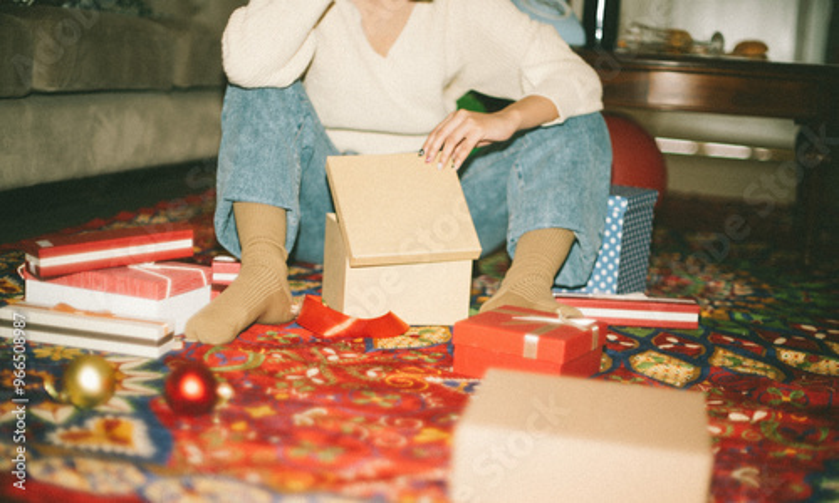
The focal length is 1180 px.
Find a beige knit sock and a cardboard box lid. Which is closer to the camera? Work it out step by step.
Beige knit sock: pixel (250, 280), depth ≈ 133.9 cm
Cardboard box lid: pixel (593, 409), depth ≈ 103.7 cm
Comparison: 103.7 < 133.9
Answer: cardboard box lid
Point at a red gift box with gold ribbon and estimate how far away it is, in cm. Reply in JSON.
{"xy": [108, 248], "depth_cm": 132.5}
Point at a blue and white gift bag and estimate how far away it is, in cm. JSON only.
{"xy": [623, 243], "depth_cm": 158.8}
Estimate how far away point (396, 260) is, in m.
1.381
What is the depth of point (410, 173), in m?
1.440
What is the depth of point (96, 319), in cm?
127.0
